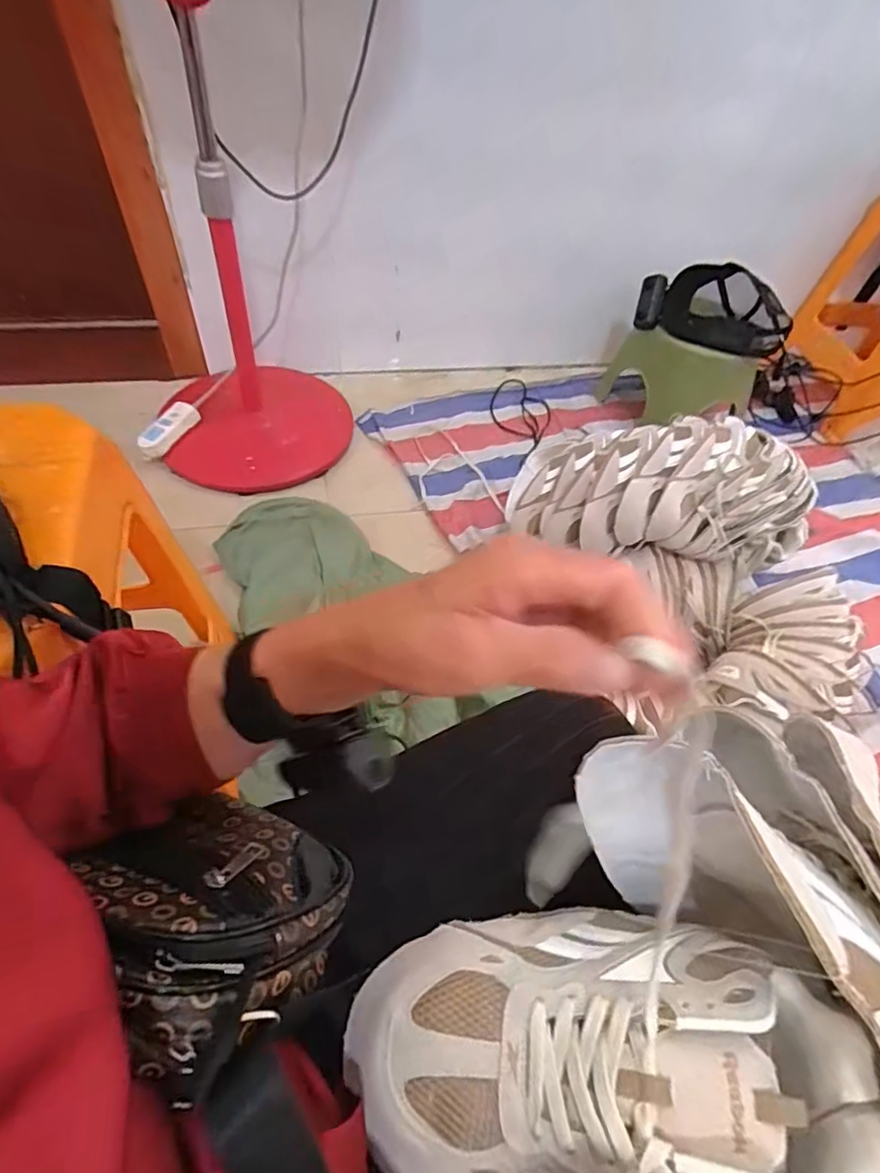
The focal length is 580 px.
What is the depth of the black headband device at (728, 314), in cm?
121.1
